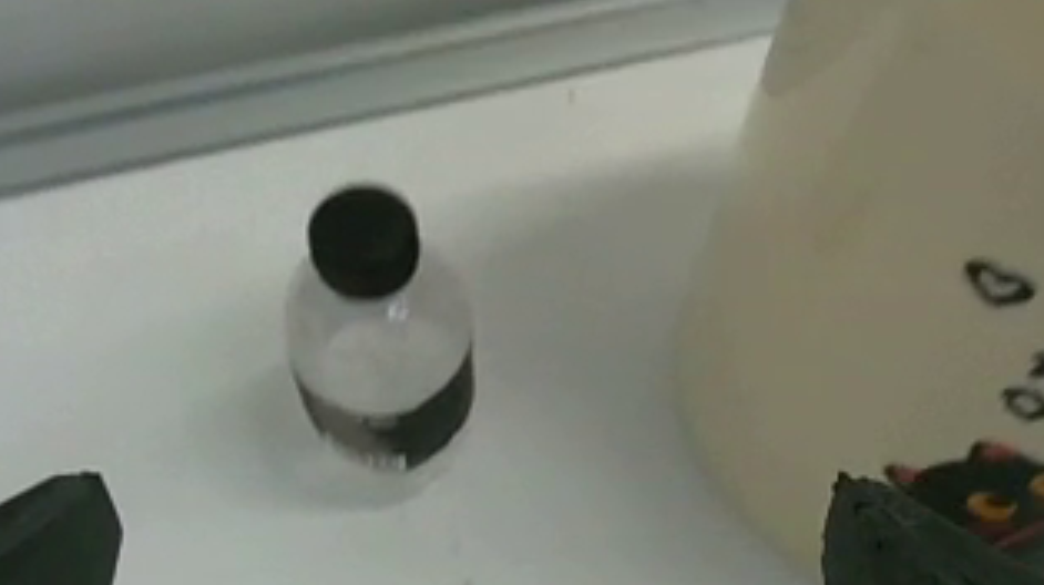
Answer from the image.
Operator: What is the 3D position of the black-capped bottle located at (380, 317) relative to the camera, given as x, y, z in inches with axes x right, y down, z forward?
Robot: (-1.6, -0.4, 15.3)
